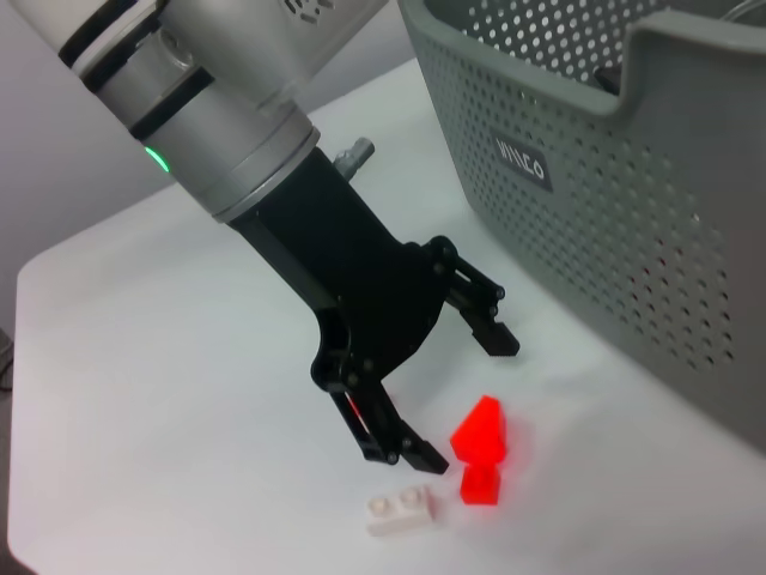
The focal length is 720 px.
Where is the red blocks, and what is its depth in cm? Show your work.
Position in the image: (479, 431)
Edge pixels: (478, 400), (478, 504)
Span in the image = 504 - 400 = 104 px
Actual span: about 5.2 cm
Depth = focal length * actual span / span in the image = 720 * 5.2 / 104 = 36.0 cm
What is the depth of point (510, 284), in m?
0.45
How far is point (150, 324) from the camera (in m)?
0.56
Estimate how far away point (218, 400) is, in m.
0.46
